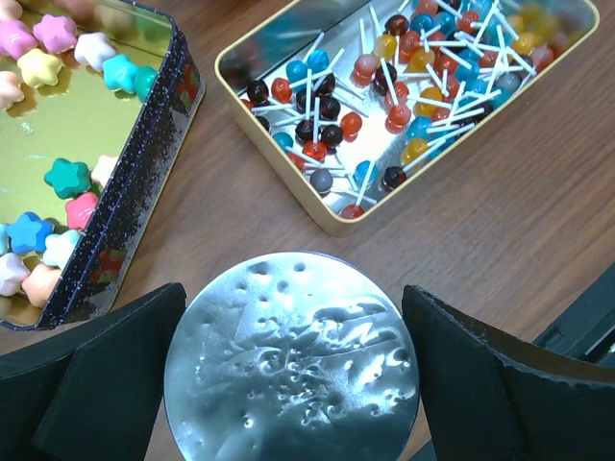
Query: distance from the point at (139,116) to the point at (319,445)? Answer in cm. Digits only.
Result: 16.5
Query: Please compute the straight-line distance between the point at (406,407) and the point at (354,24). Answer in cm. Digits only.
Result: 23.3
Query: Quick one: depth of the point at (139,116)? Answer in cm. Digits only.
Result: 18.2
Query: How far would I have to move to get from the point at (144,262) to the point at (129,200) in a straight line? Answer in cm. Digits only.
Result: 4.5
Query: Please report the distance between the lens and the point at (144,262). Answer in cm. Digits only.
Result: 22.6
Query: depth of the point at (406,407)
Answer in cm. Digits only.
Result: 12.5
